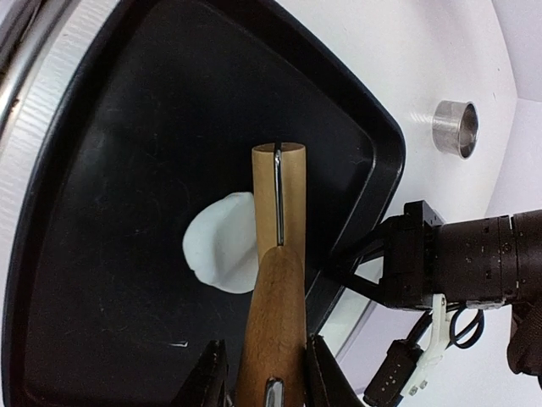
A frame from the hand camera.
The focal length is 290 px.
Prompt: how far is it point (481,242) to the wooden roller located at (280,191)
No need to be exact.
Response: 0.13 metres.

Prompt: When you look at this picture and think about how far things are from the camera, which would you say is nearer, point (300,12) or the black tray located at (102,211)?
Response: The black tray located at (102,211).

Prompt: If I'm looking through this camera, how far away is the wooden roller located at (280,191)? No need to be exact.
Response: 0.15 metres.

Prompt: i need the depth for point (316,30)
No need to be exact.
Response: 0.18 metres.

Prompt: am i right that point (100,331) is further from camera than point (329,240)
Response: Nope.

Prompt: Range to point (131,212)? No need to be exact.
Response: 0.16 metres.

